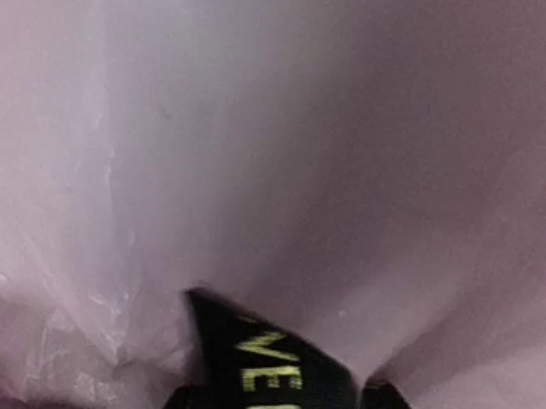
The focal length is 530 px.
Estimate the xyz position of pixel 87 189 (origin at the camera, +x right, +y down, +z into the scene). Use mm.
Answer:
(-38, -3, 104)

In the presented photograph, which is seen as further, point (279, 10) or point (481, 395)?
point (481, 395)

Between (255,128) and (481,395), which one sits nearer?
(255,128)

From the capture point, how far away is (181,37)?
93 mm

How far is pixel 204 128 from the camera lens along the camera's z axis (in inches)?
3.75

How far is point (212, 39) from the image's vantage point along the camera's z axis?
3.61 inches

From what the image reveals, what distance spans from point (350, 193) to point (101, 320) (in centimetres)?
6.0

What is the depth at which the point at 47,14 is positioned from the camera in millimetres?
100

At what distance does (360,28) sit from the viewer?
0.091 m

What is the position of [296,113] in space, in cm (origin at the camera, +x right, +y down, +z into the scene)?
(0.4, -1.6, 9.3)

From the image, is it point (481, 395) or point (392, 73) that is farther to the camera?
point (481, 395)

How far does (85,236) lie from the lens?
106mm

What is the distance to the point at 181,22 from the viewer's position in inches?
3.63

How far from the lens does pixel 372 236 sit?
0.099 metres

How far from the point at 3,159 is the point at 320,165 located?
7.1cm

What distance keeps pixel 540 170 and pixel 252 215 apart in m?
0.058

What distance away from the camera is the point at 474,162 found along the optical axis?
0.318ft

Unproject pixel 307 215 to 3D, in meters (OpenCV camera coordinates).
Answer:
(0.006, 0.002, 0.098)

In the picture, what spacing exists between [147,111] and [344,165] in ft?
0.125

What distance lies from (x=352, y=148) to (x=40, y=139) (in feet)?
0.212

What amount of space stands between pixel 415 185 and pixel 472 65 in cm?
2.5
